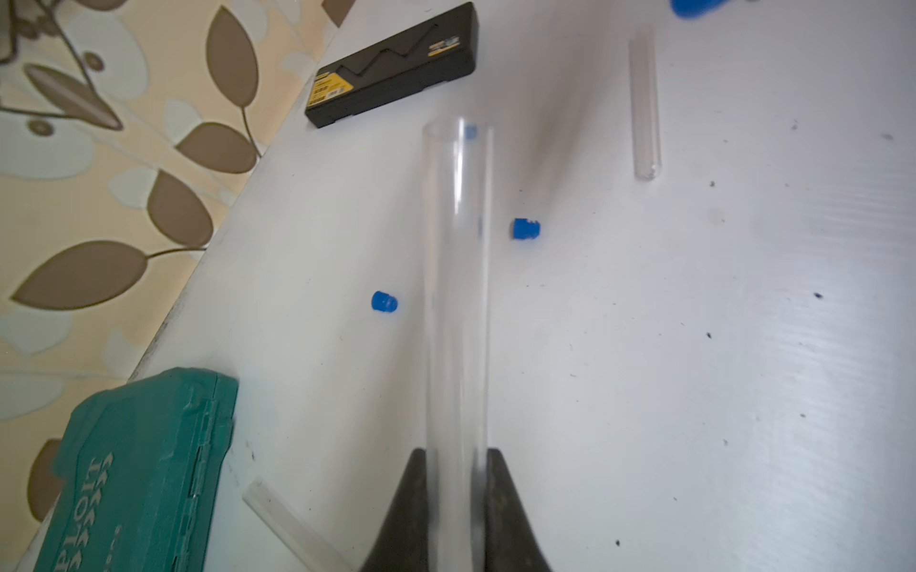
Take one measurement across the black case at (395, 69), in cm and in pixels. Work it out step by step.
True span ≈ 24.4 cm
Edges: (305, 109), (477, 34)
Span in the image = √((477 - 305)² + (109 - 34)²) = 188 px
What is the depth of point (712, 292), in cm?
19.9
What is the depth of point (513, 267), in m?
0.258
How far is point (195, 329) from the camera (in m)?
0.395
